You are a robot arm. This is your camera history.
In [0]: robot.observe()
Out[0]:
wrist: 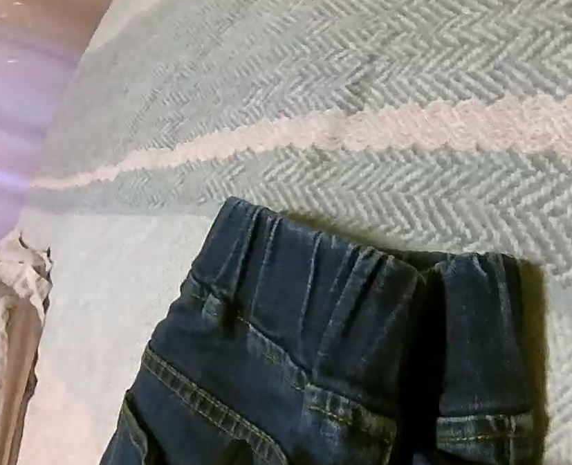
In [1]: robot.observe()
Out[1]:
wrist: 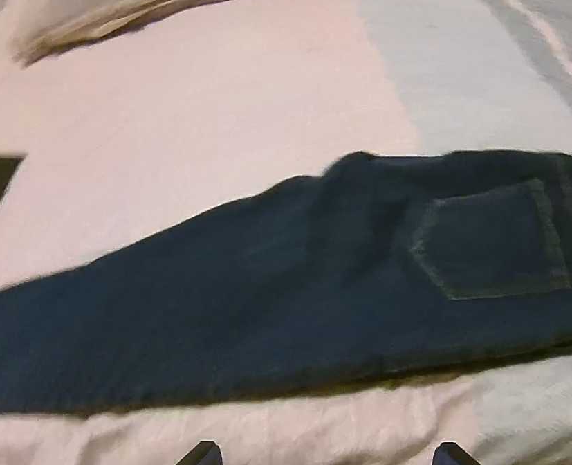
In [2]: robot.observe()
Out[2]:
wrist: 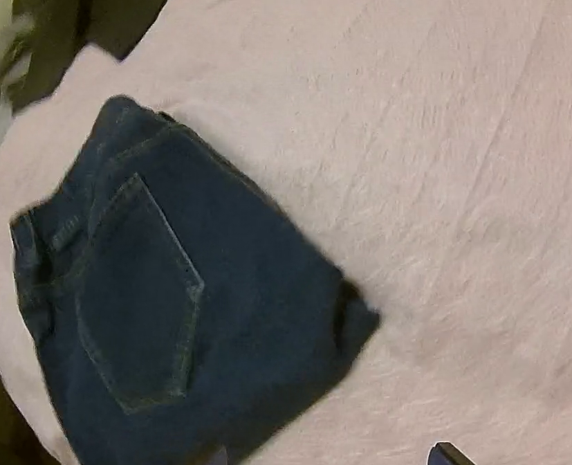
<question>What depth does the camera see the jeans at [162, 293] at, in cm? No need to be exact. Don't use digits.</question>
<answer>twenty-nine centimetres</answer>
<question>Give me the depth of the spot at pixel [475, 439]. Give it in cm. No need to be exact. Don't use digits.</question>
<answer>nineteen centimetres</answer>
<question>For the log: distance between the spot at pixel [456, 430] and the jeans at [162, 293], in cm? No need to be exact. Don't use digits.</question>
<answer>eighteen centimetres</answer>
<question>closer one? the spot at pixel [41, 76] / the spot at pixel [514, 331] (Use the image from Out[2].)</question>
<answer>the spot at pixel [514, 331]</answer>
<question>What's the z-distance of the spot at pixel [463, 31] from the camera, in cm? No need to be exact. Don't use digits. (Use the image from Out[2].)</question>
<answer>twenty-seven centimetres</answer>
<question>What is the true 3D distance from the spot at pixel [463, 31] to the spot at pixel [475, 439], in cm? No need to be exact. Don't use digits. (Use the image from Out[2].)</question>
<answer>twenty-two centimetres</answer>
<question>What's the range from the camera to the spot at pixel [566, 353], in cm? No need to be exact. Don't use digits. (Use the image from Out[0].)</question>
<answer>eleven centimetres</answer>
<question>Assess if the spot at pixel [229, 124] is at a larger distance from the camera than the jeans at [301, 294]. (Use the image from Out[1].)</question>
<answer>yep</answer>
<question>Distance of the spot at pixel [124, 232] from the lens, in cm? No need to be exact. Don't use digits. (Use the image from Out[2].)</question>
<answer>thirty-three centimetres</answer>
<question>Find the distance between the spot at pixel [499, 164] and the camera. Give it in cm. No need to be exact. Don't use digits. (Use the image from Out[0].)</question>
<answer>fifteen centimetres</answer>
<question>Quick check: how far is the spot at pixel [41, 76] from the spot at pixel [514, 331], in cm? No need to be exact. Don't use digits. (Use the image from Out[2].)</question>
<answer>seventy-three centimetres</answer>
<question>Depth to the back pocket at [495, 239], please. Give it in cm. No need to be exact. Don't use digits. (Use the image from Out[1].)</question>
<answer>forty-three centimetres</answer>
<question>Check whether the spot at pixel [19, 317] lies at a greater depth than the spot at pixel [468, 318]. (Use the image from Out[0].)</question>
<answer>yep</answer>
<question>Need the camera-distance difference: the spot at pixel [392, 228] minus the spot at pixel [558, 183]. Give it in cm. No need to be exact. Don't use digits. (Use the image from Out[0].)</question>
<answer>five centimetres</answer>
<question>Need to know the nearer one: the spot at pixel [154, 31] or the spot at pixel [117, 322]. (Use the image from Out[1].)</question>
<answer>the spot at pixel [117, 322]</answer>
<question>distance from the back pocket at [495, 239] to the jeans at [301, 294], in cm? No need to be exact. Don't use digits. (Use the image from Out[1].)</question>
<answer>eighteen centimetres</answer>
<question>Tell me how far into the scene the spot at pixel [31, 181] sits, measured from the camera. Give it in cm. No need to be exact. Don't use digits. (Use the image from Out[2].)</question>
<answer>sixty centimetres</answer>
